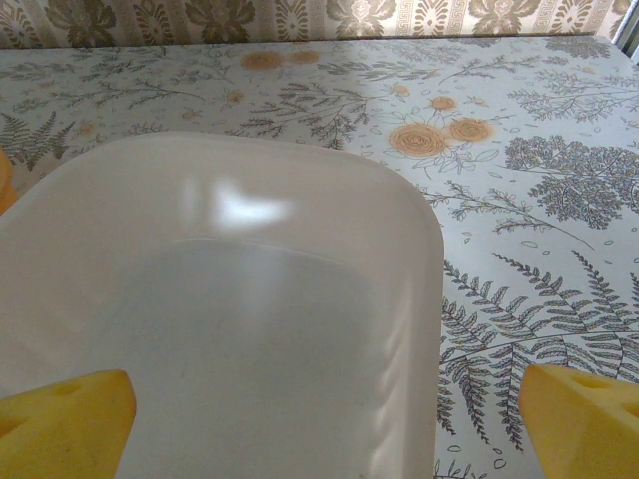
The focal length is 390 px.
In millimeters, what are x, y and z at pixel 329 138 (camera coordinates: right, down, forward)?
(5, -73, 283)

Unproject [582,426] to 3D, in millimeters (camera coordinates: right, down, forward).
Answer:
(49, 36, 73)

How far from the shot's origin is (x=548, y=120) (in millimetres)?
292

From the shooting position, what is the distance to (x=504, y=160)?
0.262 meters

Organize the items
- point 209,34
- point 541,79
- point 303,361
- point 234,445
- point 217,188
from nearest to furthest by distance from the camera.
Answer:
point 234,445, point 303,361, point 217,188, point 541,79, point 209,34

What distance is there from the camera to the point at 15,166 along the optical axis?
0.272 meters

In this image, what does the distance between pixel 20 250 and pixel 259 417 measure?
0.113 metres

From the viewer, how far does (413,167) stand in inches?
10.22

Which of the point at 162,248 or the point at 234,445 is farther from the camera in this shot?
the point at 162,248

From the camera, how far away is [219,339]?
179 millimetres

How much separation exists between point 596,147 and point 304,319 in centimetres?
24.0

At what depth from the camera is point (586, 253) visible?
209mm

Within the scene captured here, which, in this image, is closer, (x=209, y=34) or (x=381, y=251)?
(x=381, y=251)

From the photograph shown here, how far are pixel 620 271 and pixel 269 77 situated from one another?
29.6 cm

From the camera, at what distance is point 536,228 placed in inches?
8.74

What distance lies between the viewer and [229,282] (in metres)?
0.199

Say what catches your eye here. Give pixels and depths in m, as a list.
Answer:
- white bin (250, 299): 0.192 m

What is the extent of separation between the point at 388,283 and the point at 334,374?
4.9cm
